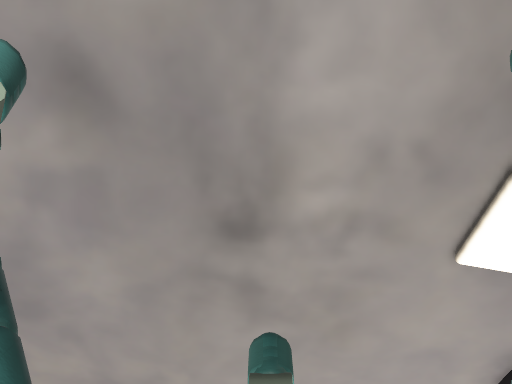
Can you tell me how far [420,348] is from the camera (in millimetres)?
263

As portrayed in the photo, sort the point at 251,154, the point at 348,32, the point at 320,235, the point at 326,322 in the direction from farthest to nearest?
1. the point at 326,322
2. the point at 320,235
3. the point at 251,154
4. the point at 348,32

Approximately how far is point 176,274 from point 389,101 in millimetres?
137

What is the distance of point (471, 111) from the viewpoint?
17.2 centimetres

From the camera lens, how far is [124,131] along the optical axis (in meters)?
0.178

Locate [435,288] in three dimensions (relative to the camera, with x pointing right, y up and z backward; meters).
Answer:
(0.097, -0.052, -0.232)

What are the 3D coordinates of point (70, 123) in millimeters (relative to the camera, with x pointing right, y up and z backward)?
(-76, 28, -176)

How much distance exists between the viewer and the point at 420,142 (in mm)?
180

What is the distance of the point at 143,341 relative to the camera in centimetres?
26.0

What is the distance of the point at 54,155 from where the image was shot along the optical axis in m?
0.185

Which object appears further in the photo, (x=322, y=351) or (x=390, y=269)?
(x=322, y=351)

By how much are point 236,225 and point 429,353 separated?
0.511 ft

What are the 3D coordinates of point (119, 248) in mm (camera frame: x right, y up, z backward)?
(-69, -29, -216)

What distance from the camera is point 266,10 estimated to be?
150 millimetres

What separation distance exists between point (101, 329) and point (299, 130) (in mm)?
172

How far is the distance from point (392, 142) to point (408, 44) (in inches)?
1.60

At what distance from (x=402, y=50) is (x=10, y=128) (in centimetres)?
16.0

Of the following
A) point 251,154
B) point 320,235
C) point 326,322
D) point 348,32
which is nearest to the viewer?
point 348,32

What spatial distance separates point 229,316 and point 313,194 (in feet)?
0.315

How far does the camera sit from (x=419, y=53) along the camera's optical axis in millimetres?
159

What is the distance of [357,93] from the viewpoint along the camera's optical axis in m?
0.168
